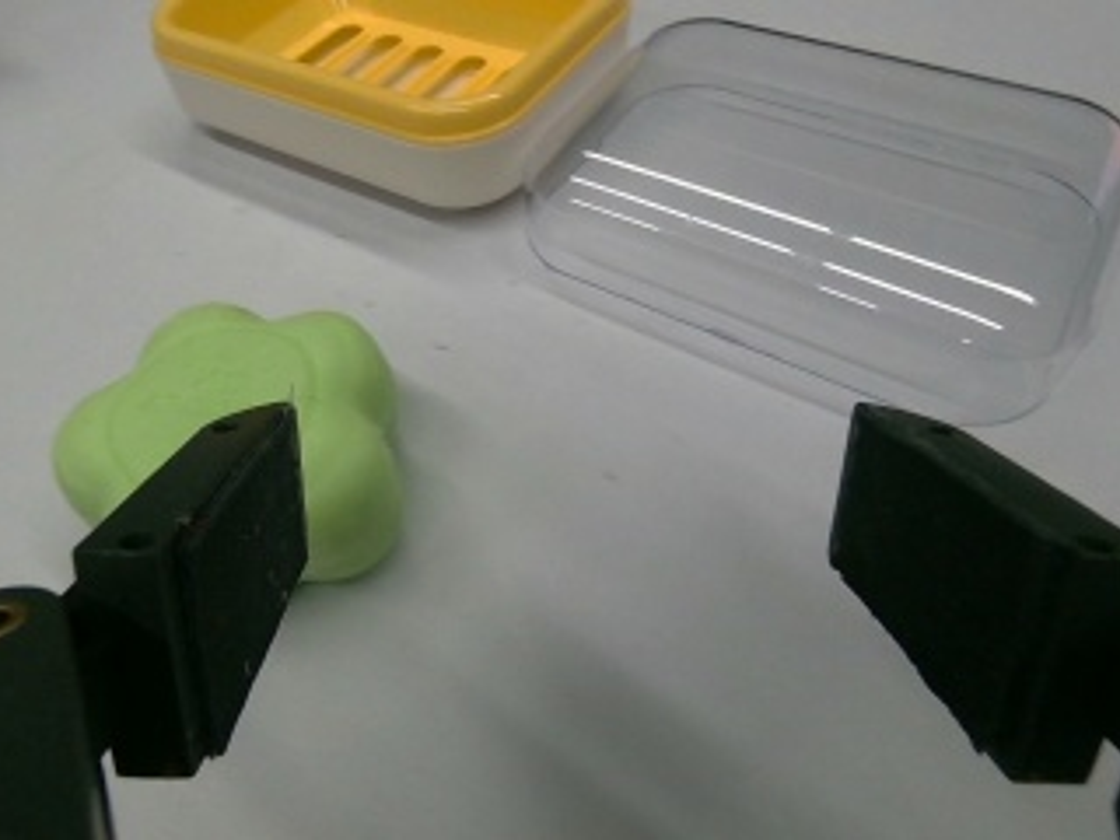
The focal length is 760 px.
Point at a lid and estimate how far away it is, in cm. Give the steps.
Pixel: (831, 208)
Edges: (560, 156), (1096, 279)
Span in the image = √((1096 − 560)² + (279 − 156)²) = 550 px
Physical span ≈ 13.7 cm
Distance = focal length × physical span / span in the image = 760 × 13.7 / 550 = 18.9 cm
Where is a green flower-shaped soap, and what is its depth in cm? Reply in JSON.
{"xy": [229, 358], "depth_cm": 14.2}
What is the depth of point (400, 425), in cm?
17.3
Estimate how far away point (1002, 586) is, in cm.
7.0
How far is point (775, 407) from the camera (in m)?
0.167
